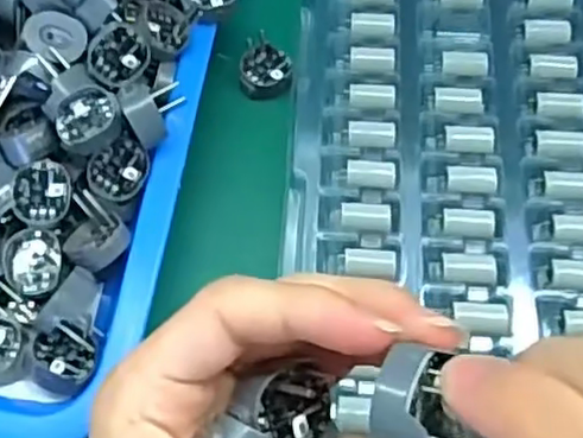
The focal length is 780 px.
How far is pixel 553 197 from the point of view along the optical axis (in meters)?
0.338

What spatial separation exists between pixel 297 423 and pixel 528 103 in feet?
0.669

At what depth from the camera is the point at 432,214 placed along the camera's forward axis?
33.3 cm

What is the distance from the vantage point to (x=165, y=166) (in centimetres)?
34.7

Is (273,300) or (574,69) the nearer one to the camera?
(273,300)

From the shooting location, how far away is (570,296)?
0.321 meters

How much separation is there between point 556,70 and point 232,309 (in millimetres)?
234

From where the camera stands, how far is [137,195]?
34.9 centimetres

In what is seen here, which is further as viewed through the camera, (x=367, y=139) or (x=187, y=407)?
(x=367, y=139)

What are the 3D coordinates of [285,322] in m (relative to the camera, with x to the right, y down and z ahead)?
(-0.002, 0.024, 0.187)

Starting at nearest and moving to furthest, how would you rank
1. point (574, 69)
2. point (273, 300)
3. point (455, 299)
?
point (273, 300), point (455, 299), point (574, 69)

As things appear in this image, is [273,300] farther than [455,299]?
No

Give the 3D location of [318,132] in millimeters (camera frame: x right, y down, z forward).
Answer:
(12, -39, 346)

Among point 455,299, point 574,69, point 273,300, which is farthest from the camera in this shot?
point 574,69

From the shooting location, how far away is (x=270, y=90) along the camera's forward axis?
0.391 metres

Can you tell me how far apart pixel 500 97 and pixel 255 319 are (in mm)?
210

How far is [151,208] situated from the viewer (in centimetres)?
34.2

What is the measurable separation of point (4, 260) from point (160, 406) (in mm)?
166

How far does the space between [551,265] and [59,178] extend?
0.690 ft

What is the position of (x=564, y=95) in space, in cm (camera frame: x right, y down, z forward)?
(12.3, -5.6, 35.4)

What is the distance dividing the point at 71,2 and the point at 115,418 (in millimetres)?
229

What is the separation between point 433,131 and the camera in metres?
0.348

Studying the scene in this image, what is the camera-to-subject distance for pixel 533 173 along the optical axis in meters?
0.341
